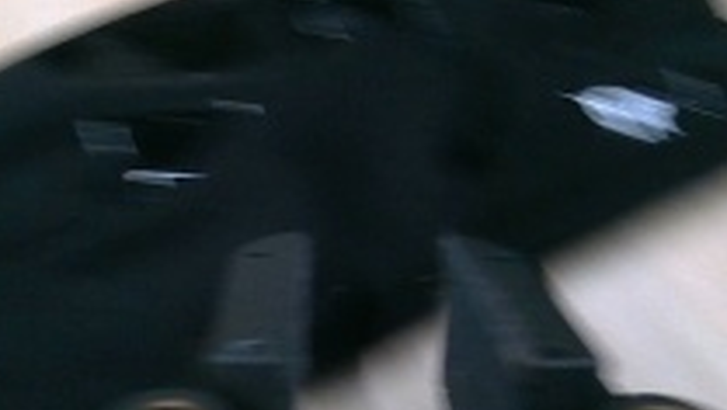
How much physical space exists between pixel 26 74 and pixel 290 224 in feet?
0.226

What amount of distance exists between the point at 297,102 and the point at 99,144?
0.040m

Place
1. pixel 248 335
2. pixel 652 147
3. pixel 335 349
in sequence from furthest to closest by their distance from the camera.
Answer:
pixel 652 147, pixel 335 349, pixel 248 335

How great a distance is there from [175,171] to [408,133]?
0.047m

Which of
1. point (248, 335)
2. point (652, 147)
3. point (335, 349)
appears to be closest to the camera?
point (248, 335)

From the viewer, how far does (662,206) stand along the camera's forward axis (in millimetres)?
153

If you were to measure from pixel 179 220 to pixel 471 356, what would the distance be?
0.073 metres

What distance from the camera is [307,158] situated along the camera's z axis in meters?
0.149

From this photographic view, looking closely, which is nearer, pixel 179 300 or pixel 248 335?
pixel 248 335

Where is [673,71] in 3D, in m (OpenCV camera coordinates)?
(0.066, -0.029, 0.170)

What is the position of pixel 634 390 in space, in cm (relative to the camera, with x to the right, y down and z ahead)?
(4.7, 3.3, 13.5)

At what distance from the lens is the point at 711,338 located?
0.144 m

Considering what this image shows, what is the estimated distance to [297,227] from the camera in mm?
142

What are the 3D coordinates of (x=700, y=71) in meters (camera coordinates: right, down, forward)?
(0.072, -0.029, 0.170)

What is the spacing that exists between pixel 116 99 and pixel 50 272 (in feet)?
0.128

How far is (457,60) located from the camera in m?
0.162

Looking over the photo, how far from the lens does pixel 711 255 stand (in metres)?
0.152

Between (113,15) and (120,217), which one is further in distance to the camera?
(113,15)

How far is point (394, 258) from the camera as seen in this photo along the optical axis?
136 millimetres

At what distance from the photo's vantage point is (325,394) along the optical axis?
0.401 ft

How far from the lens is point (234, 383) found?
0.072 metres

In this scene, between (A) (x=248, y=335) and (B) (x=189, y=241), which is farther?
(B) (x=189, y=241)
